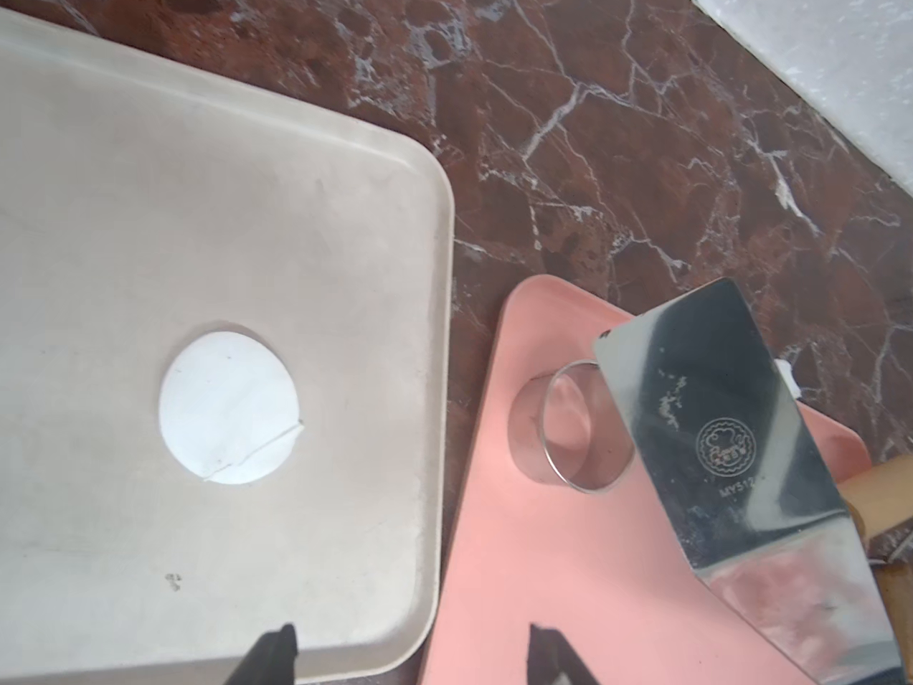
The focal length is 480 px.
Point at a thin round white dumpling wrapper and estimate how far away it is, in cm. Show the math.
Location: (228, 395)
Opposite edges: (176, 358), (281, 463)
Size in pixels = √((281 − 176)² + (463 − 358)²) = 148 px
True size ≈ 6.7 cm
Distance = focal length × true size ÷ size in pixels = 480 × 6.7 ÷ 148 = 21.7 cm
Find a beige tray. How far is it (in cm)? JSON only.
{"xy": [13, 201], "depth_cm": 20.9}
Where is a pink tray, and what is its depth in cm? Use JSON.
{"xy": [567, 559], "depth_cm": 29.9}
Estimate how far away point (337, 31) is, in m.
0.28
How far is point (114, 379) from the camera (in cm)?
21.7
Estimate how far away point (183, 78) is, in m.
0.23
